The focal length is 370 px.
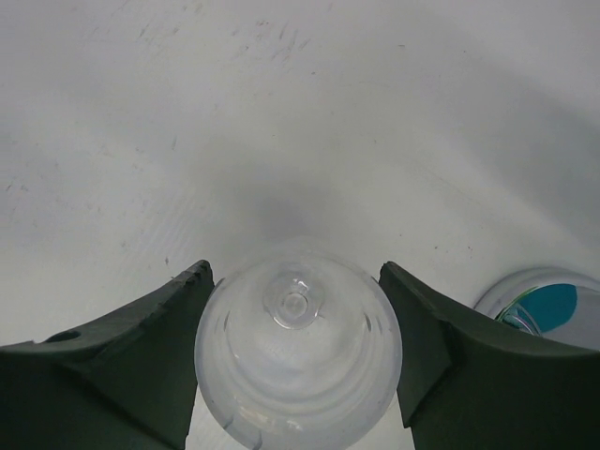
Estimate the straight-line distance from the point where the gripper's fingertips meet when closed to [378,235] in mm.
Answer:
149

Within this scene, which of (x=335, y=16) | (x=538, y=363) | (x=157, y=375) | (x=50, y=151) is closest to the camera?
(x=538, y=363)

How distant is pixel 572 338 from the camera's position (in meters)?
0.267

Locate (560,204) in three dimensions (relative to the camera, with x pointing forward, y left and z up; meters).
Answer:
(0.296, -0.212, 0.019)

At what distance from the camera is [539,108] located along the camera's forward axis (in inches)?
11.91

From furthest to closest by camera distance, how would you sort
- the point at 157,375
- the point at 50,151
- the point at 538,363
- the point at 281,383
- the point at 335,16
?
the point at 335,16
the point at 50,151
the point at 281,383
the point at 157,375
the point at 538,363

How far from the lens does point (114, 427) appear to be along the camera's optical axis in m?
0.074

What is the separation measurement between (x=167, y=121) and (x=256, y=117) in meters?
0.070

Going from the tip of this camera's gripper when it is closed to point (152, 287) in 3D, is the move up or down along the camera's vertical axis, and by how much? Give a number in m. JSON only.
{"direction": "down", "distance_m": 0.027}

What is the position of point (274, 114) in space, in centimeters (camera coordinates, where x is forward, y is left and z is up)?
(28.9, 2.2, 8.9)

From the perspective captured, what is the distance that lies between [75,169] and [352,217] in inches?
8.52

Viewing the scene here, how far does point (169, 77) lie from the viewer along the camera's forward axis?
28.7cm

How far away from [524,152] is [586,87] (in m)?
0.082

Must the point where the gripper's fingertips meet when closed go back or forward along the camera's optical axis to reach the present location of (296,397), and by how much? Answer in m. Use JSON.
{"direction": "back", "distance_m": 0.031}

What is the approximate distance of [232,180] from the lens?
28.3 cm

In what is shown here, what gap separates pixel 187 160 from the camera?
0.926 feet

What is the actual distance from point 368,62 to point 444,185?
11.8 centimetres

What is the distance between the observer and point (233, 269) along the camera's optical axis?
0.276 m

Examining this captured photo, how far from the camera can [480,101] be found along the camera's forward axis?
300mm

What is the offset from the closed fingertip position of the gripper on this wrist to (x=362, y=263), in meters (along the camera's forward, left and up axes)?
(0.133, -0.049, -0.011)

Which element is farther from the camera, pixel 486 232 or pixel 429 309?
pixel 486 232

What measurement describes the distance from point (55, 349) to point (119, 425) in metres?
0.024

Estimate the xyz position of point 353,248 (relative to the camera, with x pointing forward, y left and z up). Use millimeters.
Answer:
(283, -41, -17)

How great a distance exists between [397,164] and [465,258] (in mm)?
91

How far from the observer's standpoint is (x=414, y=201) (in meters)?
0.289

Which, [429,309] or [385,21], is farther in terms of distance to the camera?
[385,21]
